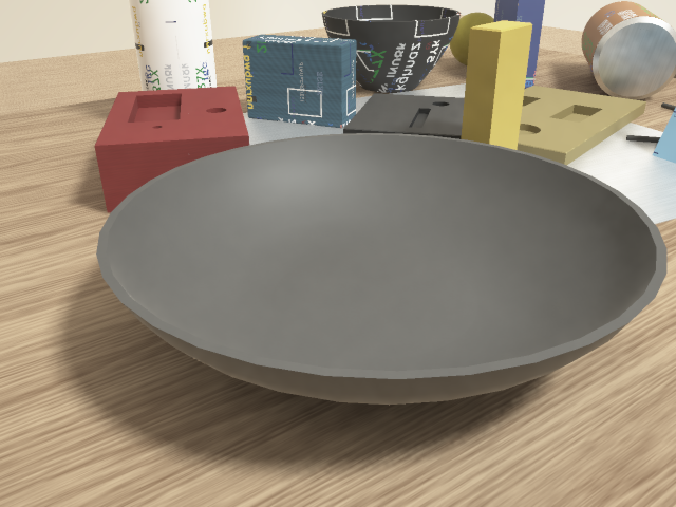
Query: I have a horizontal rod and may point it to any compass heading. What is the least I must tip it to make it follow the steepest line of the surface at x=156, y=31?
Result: 90°
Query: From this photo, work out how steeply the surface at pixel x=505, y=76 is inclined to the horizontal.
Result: 90°
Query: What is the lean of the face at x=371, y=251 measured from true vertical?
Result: 89°
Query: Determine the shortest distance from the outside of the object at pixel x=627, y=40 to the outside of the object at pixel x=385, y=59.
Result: 4.5 inches
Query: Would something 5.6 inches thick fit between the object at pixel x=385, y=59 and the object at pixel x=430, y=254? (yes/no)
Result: yes
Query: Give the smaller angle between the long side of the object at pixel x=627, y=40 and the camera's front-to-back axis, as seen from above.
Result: 15°
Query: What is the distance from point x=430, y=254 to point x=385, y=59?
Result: 11.6 inches
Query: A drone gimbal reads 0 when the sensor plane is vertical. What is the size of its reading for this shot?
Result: 27°
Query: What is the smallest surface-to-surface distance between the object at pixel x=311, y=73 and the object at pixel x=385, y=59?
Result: 2.1 inches
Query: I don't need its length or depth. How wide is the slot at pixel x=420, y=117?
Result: 0.3 inches
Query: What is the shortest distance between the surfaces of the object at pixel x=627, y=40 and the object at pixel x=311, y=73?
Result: 8.0 inches
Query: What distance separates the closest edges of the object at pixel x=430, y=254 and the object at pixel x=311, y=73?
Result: 5.7 inches
